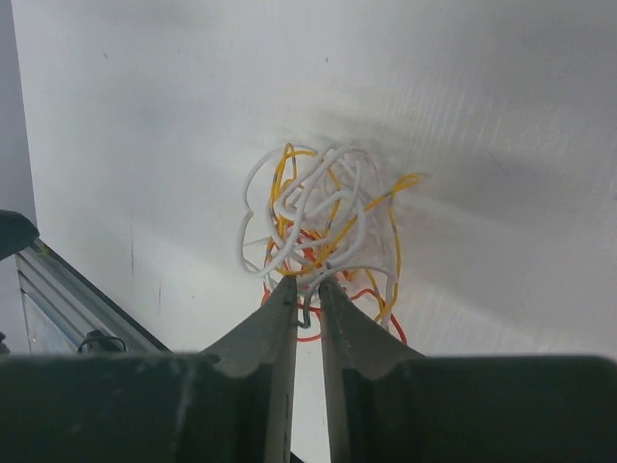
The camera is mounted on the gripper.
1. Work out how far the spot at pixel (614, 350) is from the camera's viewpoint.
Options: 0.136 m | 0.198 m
0.136 m
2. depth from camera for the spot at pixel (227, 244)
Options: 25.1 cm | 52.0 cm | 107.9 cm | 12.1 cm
25.1 cm
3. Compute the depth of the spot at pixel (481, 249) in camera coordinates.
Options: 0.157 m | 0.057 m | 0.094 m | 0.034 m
0.157 m
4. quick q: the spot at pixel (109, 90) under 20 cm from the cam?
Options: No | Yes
No
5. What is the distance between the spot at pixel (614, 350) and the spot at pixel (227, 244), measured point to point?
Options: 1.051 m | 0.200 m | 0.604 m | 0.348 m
0.200 m
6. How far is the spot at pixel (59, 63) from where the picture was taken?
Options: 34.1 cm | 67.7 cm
34.1 cm
